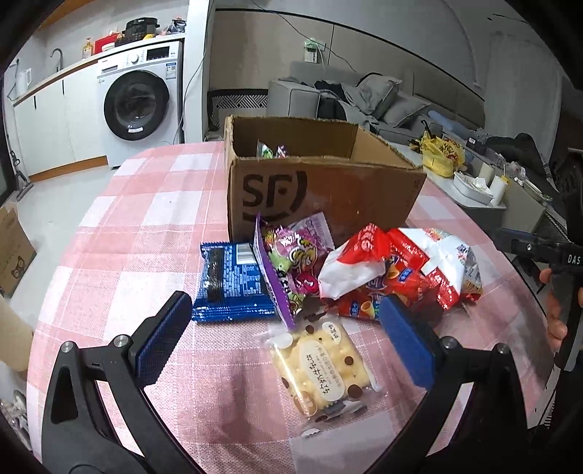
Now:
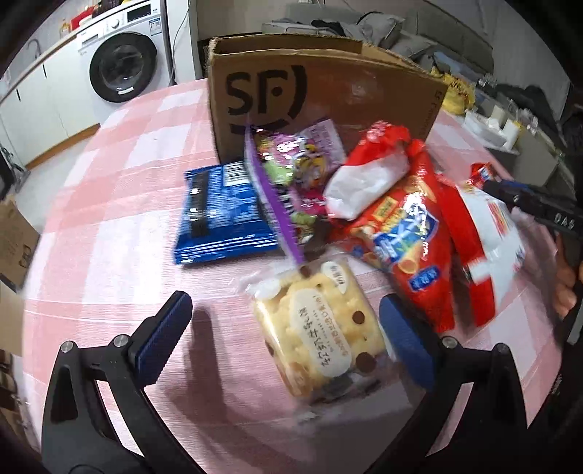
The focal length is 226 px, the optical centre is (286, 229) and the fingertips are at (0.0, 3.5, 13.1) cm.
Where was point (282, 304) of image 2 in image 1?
[294, 352]
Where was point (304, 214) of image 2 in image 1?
[297, 293]
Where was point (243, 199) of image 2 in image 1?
[250, 276]
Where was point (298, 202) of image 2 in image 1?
[293, 284]
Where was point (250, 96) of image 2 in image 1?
[261, 193]
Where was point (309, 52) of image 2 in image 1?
[311, 159]
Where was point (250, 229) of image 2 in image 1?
[256, 301]
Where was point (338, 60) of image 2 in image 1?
[333, 166]
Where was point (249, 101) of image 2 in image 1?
[260, 197]
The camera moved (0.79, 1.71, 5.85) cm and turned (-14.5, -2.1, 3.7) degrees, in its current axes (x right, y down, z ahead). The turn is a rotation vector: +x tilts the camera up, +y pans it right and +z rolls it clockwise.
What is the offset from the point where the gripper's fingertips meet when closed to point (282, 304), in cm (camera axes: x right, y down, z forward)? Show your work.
In image 1: (294, 352)
Lens distortion: too large to triangulate
Estimated depth ≈ 12.8 cm
Right of the camera ≈ -0.2 cm
Down from the camera ≈ 4.4 cm
Offset = (right, down, depth) − fingertips = (-0.2, 4.4, 12.8) − (0.0, 3.5, 13.1) = (-0.2, 0.9, -0.3) cm
Is that point where the fingertips would close? yes
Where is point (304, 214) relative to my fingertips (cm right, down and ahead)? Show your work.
In image 1: (297, 293)
Lens distortion: too large to triangulate
Estimated depth ≈ 16.7 cm
Right of the camera = (x − centre x) × depth ÷ focal length = (304 − 286) × 16.7 ÷ 226 = 1.3 cm
Down from the camera = (y − centre y) × depth ÷ focal length = (214 − 229) × 16.7 ÷ 226 = -1.1 cm
Offset = (right, down, depth) − fingertips = (1.3, -1.1, 16.7) − (0.0, 3.5, 13.1) = (1.3, -4.6, 3.6) cm
Is that point where the fingertips would close? no
